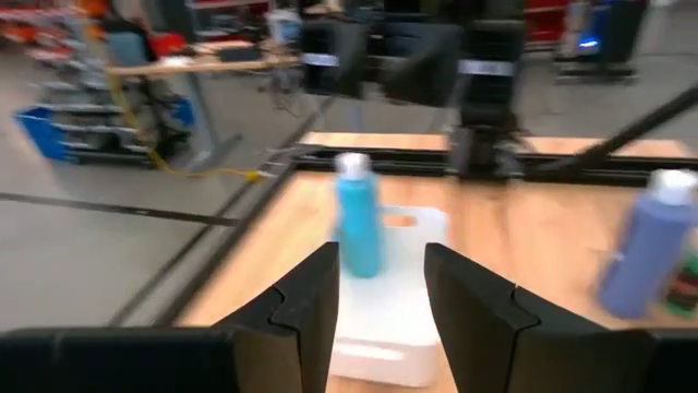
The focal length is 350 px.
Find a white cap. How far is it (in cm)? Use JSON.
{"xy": [672, 183], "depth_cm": 30.6}
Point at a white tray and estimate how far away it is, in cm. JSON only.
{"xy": [386, 350], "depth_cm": 30.4}
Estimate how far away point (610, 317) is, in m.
0.382
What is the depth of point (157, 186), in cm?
252.4
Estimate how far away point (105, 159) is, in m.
2.849
